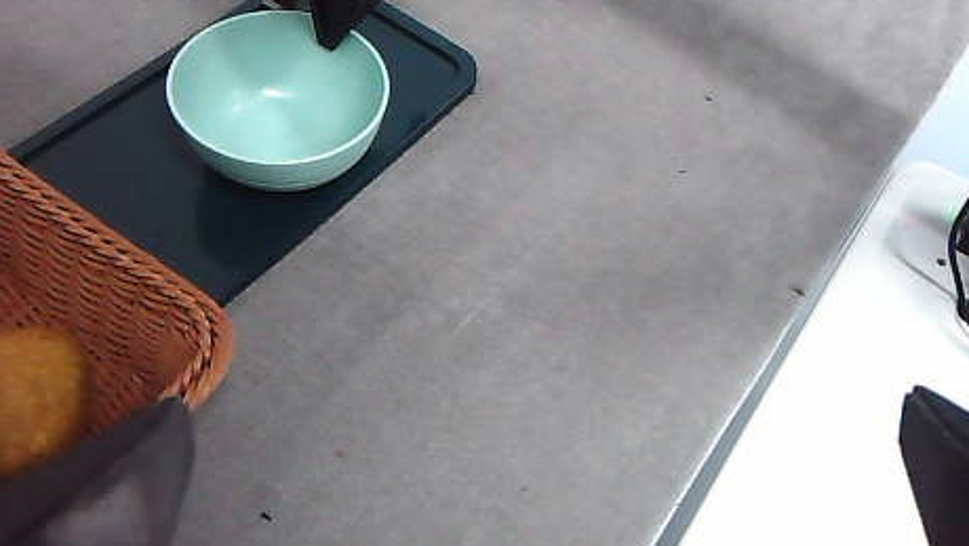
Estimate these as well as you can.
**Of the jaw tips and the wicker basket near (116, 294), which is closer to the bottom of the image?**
the jaw tips

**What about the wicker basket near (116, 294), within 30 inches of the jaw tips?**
yes

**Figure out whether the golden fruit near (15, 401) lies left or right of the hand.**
left

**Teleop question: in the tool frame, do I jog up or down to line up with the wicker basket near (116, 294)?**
down

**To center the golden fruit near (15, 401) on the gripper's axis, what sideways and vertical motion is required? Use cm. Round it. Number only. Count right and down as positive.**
(-23, 16)

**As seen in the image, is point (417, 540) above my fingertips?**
no

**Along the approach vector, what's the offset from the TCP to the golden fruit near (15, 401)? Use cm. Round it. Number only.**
25

